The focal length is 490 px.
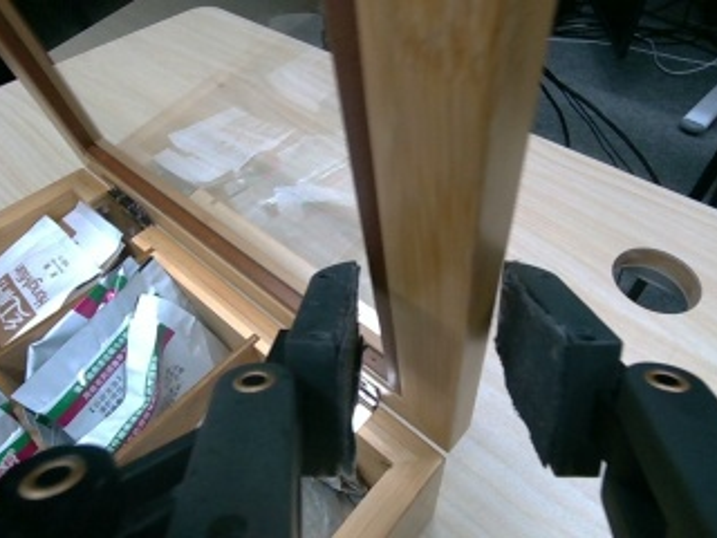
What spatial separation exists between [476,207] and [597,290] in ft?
0.802

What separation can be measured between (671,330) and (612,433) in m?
0.231

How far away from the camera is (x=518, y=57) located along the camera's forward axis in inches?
2.18

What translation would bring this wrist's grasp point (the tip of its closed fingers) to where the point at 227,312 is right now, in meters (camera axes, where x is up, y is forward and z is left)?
(-0.010, 0.079, 0.065)

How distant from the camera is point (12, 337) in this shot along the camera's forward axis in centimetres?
20.2

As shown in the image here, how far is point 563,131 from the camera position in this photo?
140.1cm

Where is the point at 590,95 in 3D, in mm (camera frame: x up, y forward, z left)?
(560, 1519, -748)

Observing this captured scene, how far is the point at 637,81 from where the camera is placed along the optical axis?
1554mm

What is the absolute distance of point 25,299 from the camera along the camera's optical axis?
0.214m

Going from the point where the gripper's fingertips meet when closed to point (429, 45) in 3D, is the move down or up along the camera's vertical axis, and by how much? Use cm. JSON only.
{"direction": "up", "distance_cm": 3.2}

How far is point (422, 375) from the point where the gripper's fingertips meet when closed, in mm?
19

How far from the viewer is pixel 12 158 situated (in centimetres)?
39.5

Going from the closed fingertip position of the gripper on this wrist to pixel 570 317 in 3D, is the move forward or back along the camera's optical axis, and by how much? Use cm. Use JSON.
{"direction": "back", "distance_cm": 3.5}

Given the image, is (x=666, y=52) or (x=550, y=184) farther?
(x=666, y=52)

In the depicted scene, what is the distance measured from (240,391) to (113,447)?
0.119 m

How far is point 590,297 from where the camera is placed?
0.901ft

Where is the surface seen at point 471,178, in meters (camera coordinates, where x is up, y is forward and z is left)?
(0.012, 0.064, -0.015)

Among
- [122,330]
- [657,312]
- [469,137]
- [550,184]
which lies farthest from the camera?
[550,184]

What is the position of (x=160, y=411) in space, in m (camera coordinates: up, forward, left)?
(-0.050, 0.174, 0.069)

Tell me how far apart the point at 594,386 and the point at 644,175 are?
4.665 feet

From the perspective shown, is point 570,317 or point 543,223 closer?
point 570,317

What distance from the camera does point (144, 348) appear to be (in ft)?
0.579

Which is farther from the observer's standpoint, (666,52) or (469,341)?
(666,52)

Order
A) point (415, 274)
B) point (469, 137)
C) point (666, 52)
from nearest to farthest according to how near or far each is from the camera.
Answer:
point (469, 137) < point (415, 274) < point (666, 52)

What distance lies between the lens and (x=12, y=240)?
238 millimetres

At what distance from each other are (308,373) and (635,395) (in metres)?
0.045

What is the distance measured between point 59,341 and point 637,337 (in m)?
0.273
